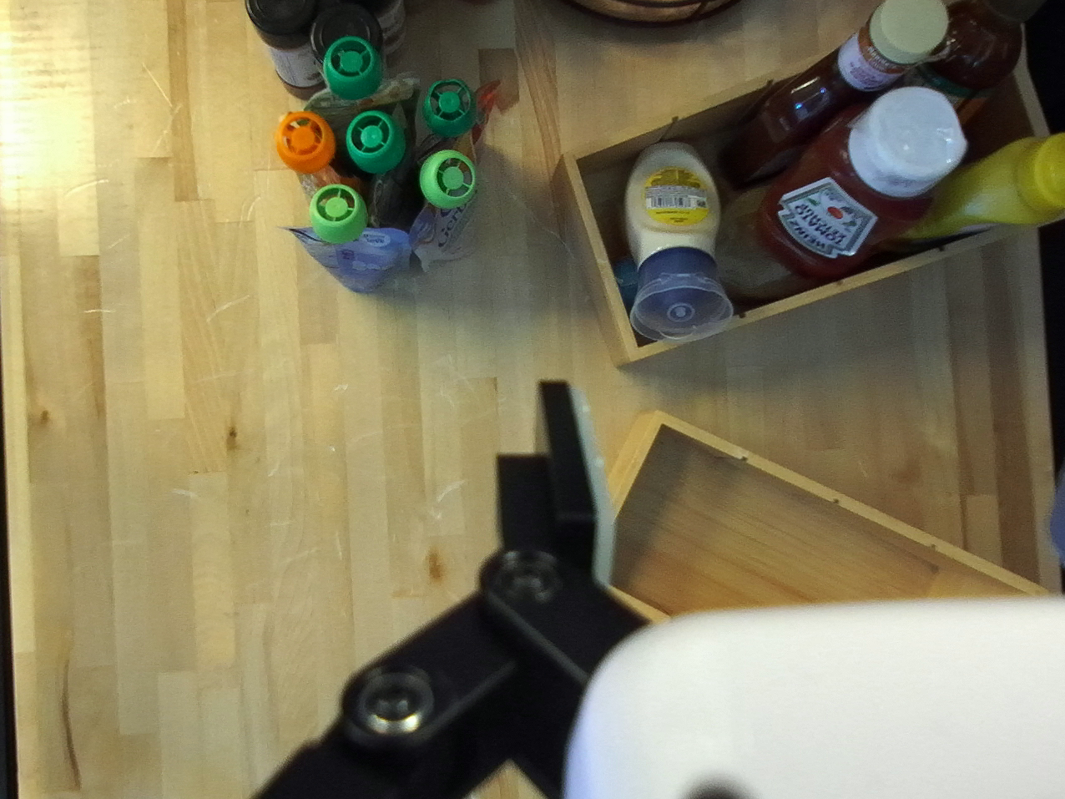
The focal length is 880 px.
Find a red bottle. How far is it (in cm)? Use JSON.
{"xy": [824, 216], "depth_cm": 52.0}
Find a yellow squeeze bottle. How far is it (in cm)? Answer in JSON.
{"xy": [1017, 182], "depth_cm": 47.6}
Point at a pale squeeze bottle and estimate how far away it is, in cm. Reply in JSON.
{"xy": [672, 207], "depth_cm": 57.1}
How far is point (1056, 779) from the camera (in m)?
0.065
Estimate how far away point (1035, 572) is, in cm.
64.8
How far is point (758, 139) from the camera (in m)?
0.562
